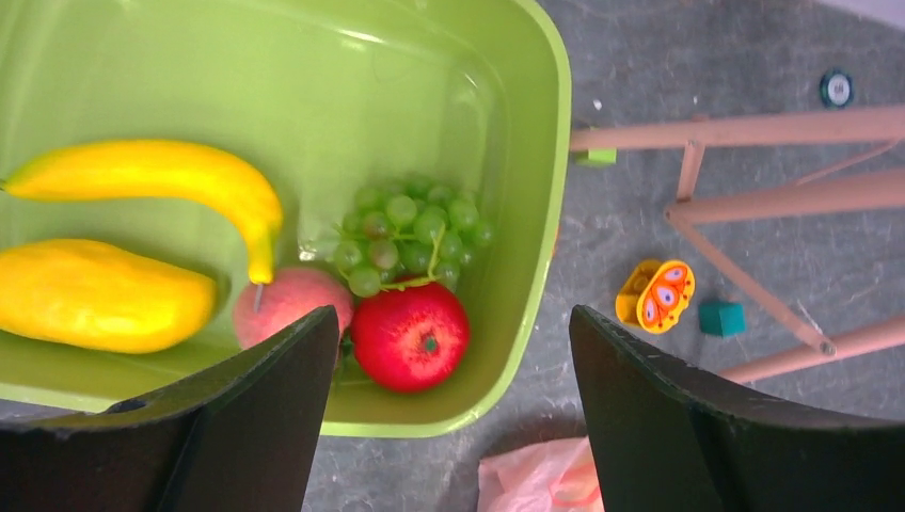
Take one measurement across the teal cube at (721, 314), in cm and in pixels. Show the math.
Actual size ≈ 3.0 cm
Edge pixels: (721, 301), (721, 336)
Size in pixels = 336 − 301 = 35 px
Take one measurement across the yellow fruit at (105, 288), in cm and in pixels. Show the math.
Actual size ≈ 5.8 cm
Edge pixels: (96, 348), (113, 247)
Size in pixels = √((113 − 96)² + (348 − 247)²) = 102 px
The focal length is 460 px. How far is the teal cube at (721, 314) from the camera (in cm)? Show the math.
Depth = focal length × actual size / size in pixels = 460 × 3.0 / 35 = 39.4 cm
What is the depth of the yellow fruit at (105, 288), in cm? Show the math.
Depth = focal length × actual size / size in pixels = 460 × 5.8 / 102 = 26.2 cm
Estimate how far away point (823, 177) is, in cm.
44.8
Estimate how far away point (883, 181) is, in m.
0.227
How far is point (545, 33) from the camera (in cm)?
27.2
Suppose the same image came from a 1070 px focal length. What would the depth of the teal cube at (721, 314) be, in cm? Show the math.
Depth = focal length × actual size / size in pixels = 1070 × 3.0 / 35 = 91.7 cm
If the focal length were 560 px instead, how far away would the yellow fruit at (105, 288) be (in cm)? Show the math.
Depth = focal length × actual size / size in pixels = 560 × 5.8 / 102 = 31.8 cm
